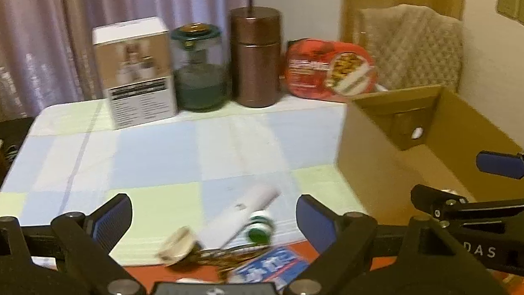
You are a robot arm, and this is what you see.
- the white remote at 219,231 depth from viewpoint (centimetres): 38.5
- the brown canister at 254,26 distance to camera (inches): 22.2
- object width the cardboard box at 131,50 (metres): 0.133
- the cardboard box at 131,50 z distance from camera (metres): 0.528
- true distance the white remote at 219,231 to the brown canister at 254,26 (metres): 0.375
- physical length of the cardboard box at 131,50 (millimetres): 202
